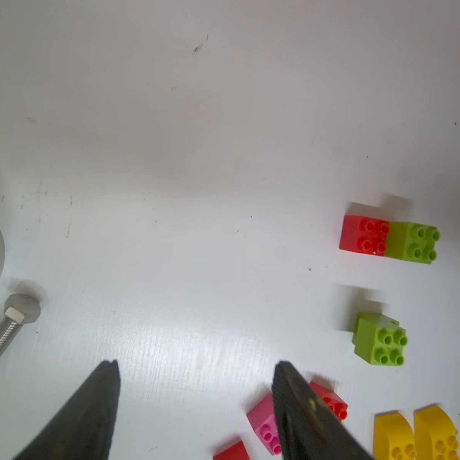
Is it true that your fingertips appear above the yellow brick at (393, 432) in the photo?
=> Yes.
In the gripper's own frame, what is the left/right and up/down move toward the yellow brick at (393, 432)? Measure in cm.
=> Go 20.2 cm right and 20.5 cm down.
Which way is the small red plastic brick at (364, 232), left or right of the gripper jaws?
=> From what I can see, right.
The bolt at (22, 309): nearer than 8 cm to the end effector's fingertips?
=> No
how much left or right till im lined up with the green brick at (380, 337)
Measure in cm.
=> Close to 16.6 cm right.
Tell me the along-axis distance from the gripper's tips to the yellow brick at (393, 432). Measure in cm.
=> The yellow brick at (393, 432) is 8.4 cm ahead.
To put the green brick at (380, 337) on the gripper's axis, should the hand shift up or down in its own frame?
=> The gripper should go down.
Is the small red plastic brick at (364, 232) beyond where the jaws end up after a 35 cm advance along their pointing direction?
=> No
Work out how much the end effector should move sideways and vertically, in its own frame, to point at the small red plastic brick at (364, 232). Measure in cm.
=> It's 15.6 cm right and 2.1 cm down.
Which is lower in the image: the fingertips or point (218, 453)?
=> In the image, point (218, 453) appears lower than the fingertips.
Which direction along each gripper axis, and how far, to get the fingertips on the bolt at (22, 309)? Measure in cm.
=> It's 12.4 cm left, 4.2 cm down and 7.7 cm forward in the gripper's frame.
